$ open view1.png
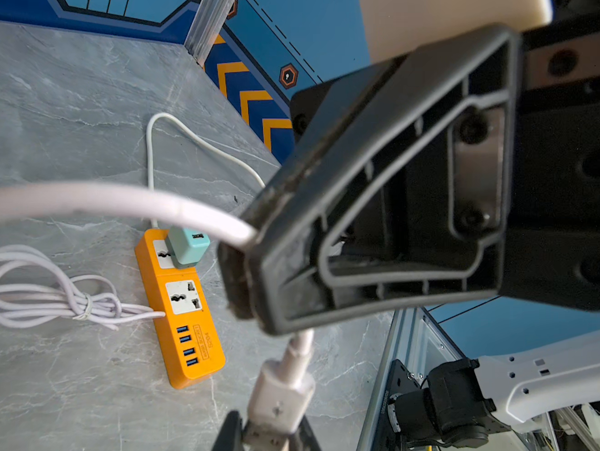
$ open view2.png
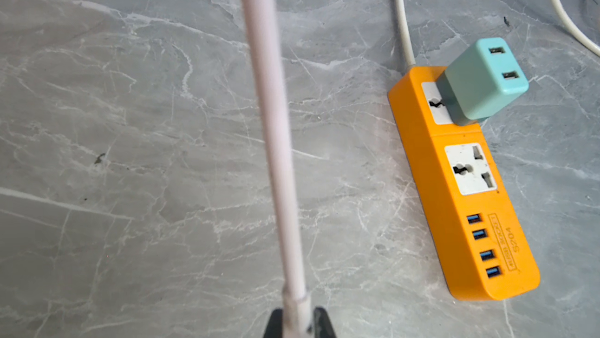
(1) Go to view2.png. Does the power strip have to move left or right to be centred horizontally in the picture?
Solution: Left
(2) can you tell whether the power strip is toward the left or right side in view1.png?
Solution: Left
